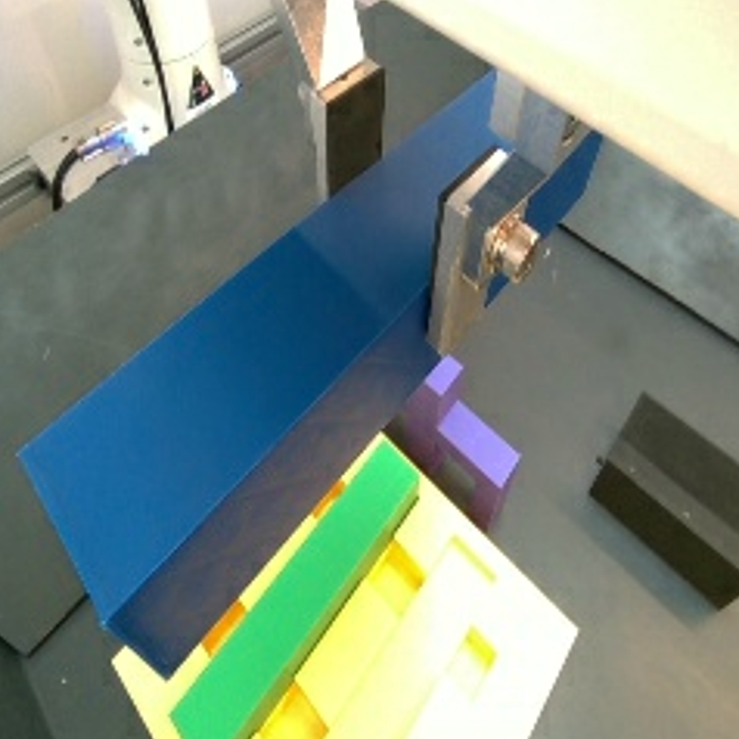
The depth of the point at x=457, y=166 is 6.7 inches.
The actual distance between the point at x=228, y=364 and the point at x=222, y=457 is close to 0.8 inches.
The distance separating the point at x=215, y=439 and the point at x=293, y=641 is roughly 8.9 inches.
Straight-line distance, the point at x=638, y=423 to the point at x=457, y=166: 14.7 inches.
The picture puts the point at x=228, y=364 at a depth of 4.9 inches.
